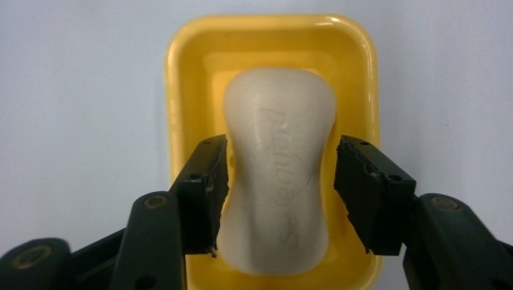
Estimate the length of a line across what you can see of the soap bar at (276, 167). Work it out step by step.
True size ~ 7.3 cm
Endpoints: (272, 274), (281, 67)
Size in the image = sqrt((281 - 272)**2 + (274 - 67)**2) = 207 px
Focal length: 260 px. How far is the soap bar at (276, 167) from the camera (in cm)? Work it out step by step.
Distance = focal length * true size / size in the image = 260 * 7.3 / 207 = 9.2 cm
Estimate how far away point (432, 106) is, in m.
0.156
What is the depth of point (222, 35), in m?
0.114
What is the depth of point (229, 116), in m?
0.094
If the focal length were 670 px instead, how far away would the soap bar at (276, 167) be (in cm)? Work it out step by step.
Distance = focal length * true size / size in the image = 670 * 7.3 / 207 = 23.6 cm
